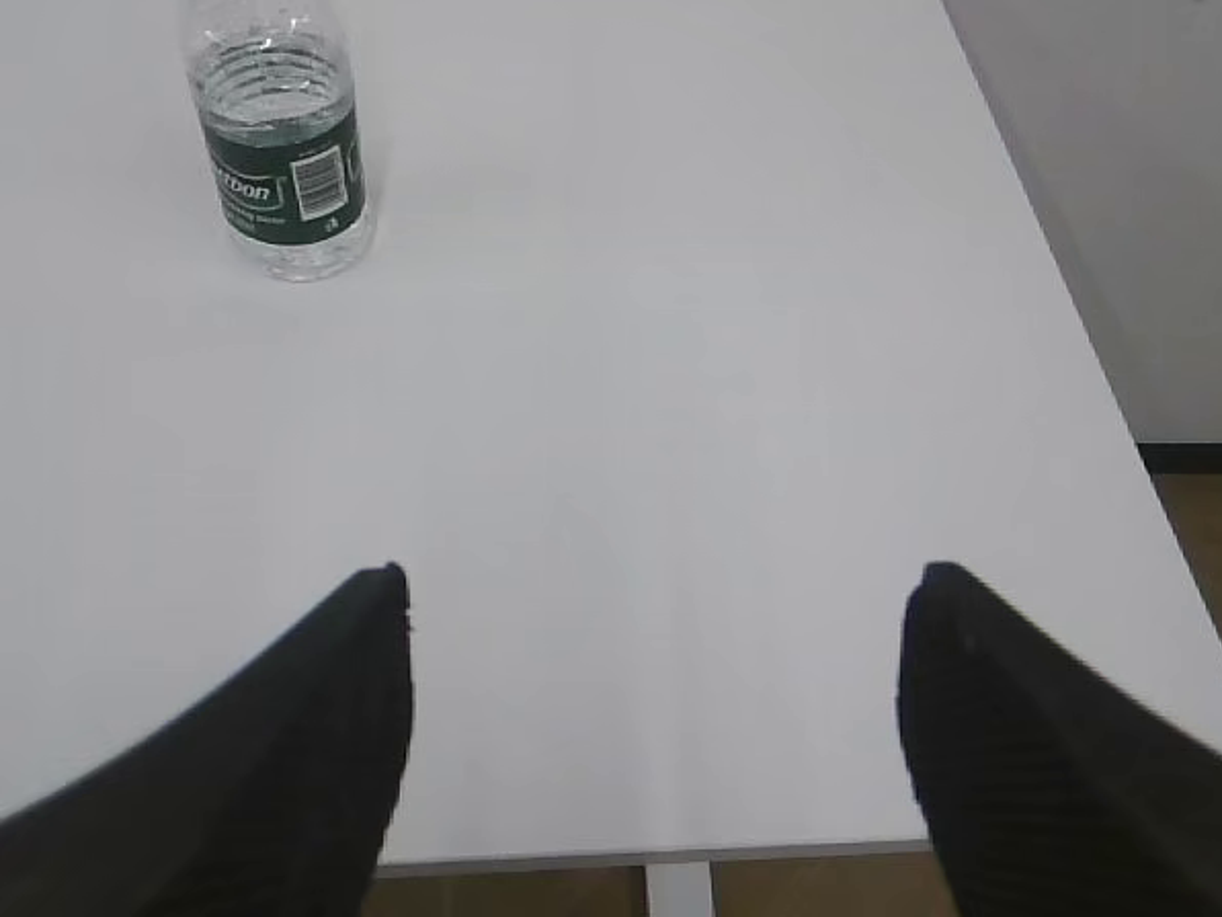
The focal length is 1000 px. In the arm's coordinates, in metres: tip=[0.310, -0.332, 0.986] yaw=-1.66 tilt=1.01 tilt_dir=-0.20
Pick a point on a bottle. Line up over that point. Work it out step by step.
Bottle: pixel (261, 29)
Going straight down, the gripper lands at: (516, 868)
Offset right in the image ≈ -0.108 m
Offset up in the image ≈ 0.256 m
Image right, in the arm's axes = (cos(yaw), sin(yaw)) = (cos(-1.66), sin(-1.66)) = (-0.089, -0.996)
Image up, in the arm's axes = (-sin(yaw), cos(yaw)) = (0.996, -0.089)
Move = offset right · image right + offset up · image up = -0.108 · (-0.089, -0.996) + 0.256 · (0.996, -0.089) = (0.265, 0.085) m
Target = tip + move = (0.310, -0.332) + (0.265, 0.085) = (0.575, -0.247) m
Length of the move = √(0.265² + 0.085²) = 0.278 m
Lined up to begin with (within 0.02 m)? 0.278 ≥ 0.02, so no
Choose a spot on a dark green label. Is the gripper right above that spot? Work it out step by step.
Dark green label: pixel (290, 193)
Going straight down, the gripper lands at: (516, 868)
Offset right in the image ≈ -0.101 m
Offset up in the image ≈ 0.236 m
Image right, in the arm's axes = (cos(yaw), sin(yaw)) = (cos(-1.66), sin(-1.66)) = (-0.089, -0.996)
Image up, in the arm's axes = (-sin(yaw), cos(yaw)) = (0.996, -0.089)
Move = offset right · image right + offset up · image up = -0.101 · (-0.089, -0.996) + 0.236 · (0.996, -0.089) = (0.244, 0.080) m
Target = tip + move = (0.310, -0.332) + (0.244, 0.080) = (0.554, -0.252) m
Length of the move = √(0.244² + 0.080²) = 0.257 m
Lined up (within 0.02 m)? 0.257 ≥ 0.02, so no
